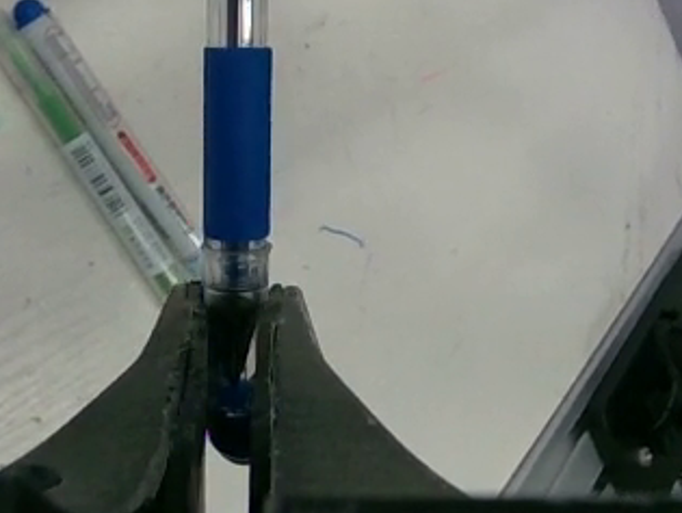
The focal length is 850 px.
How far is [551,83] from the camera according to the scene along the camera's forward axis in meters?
0.49

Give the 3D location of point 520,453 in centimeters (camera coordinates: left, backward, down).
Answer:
(-8.1, -39.5, 8.8)

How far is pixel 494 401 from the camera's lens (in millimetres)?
387

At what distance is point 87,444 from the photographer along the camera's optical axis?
0.269ft

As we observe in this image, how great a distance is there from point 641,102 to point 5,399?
1.578 ft

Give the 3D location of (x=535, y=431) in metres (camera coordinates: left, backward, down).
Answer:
(-0.090, -0.408, 0.081)

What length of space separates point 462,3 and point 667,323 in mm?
216

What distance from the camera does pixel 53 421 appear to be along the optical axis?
23.4 centimetres

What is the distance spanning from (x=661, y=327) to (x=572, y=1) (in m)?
0.21

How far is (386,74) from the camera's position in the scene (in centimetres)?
37.3

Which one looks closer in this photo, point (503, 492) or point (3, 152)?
point (3, 152)

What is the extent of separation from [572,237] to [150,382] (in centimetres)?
39.9

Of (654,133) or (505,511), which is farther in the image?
(654,133)

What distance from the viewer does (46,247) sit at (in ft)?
0.79

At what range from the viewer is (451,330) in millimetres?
373

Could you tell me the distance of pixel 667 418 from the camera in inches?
18.07

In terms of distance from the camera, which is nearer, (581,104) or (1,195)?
(1,195)

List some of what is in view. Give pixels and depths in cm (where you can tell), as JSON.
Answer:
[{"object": "dark-blue plastic pen cap", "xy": [226, 392]}, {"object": "blue sleeve", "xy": [234, 148], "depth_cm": 12.1}]
